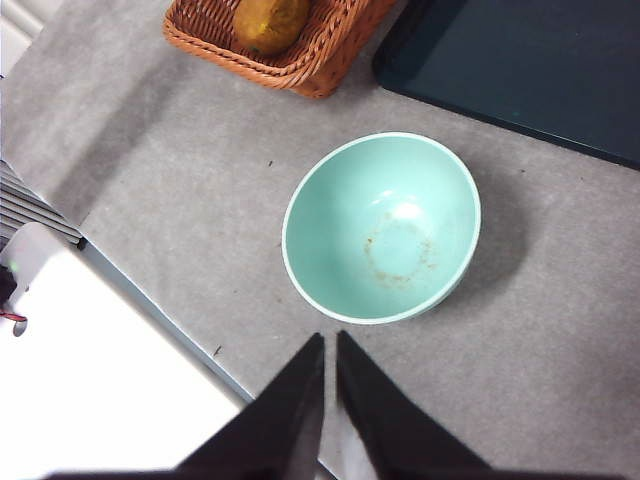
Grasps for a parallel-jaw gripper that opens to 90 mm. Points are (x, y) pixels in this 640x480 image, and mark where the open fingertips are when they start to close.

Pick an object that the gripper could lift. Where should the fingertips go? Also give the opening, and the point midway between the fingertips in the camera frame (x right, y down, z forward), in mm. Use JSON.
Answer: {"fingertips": [[383, 249], [473, 348]], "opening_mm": 76, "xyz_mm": [55, 32, 254]}

